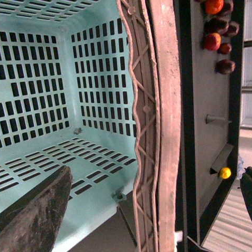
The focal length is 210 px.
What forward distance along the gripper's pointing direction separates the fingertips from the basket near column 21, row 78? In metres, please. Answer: 0.250
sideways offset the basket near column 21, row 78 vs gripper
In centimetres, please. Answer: 19.1 to the left
